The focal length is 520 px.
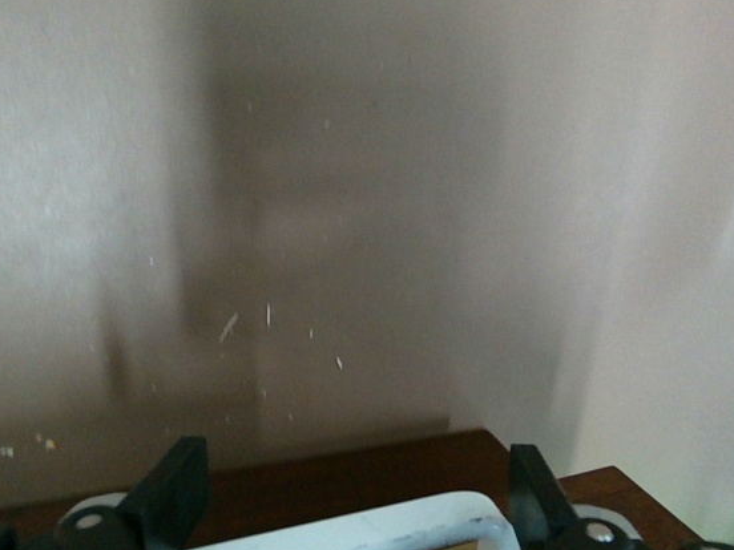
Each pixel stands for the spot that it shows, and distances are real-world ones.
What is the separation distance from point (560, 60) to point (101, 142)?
0.23m

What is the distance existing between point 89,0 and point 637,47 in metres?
0.28

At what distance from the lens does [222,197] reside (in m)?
0.25

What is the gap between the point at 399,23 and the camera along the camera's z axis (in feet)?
0.81

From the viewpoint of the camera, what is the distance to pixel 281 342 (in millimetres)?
276

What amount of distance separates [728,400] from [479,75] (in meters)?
0.34

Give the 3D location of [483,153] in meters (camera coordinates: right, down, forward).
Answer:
(0.063, -0.065, 0.280)

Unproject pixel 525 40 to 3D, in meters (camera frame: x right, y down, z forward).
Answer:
(0.082, -0.121, 0.269)

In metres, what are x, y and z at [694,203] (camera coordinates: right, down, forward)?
(0.214, -0.046, 0.337)

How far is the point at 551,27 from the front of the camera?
0.890 ft

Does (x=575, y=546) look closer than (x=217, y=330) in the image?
Yes

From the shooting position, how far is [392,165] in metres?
0.27

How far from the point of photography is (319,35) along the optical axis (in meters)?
0.24

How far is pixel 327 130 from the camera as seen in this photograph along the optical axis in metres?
0.25

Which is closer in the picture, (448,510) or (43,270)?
(448,510)

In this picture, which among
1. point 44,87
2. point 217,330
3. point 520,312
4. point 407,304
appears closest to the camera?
point 44,87

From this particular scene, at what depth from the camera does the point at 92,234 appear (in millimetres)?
232

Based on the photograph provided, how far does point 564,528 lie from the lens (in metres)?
0.11

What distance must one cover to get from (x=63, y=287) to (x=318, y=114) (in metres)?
0.14

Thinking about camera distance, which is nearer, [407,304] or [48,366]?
[48,366]

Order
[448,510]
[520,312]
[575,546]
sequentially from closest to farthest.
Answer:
[575,546] < [448,510] < [520,312]

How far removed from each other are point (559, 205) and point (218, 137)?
19.4 cm

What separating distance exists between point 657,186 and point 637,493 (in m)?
0.19
